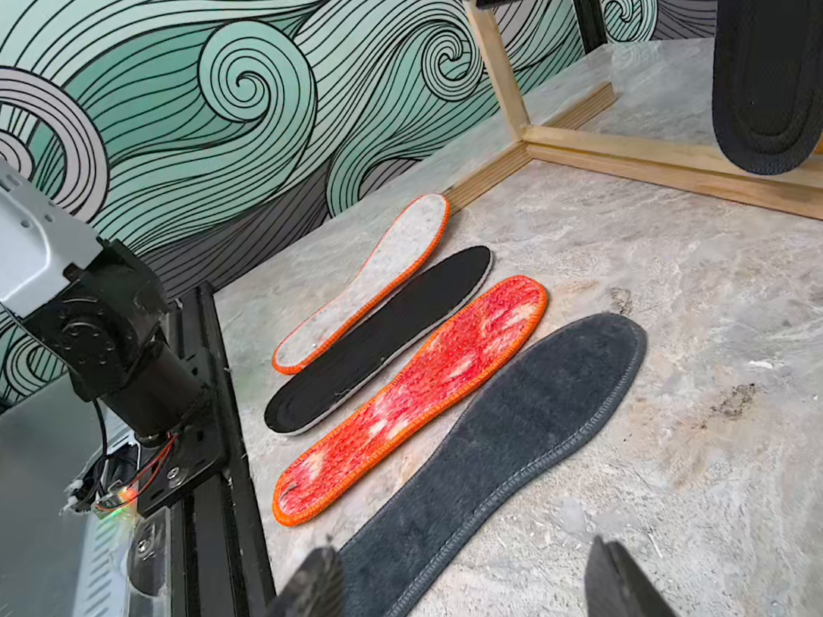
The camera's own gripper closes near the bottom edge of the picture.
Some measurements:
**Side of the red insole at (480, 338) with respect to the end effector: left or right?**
right

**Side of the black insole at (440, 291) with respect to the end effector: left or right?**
left

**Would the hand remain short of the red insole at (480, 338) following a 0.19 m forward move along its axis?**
Yes

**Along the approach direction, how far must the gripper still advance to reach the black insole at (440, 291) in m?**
0.370

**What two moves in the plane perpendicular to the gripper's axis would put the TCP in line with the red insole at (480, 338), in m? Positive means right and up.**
[0.017, -0.103]

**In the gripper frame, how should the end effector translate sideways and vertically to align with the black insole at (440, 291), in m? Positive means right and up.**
[-0.017, -0.104]

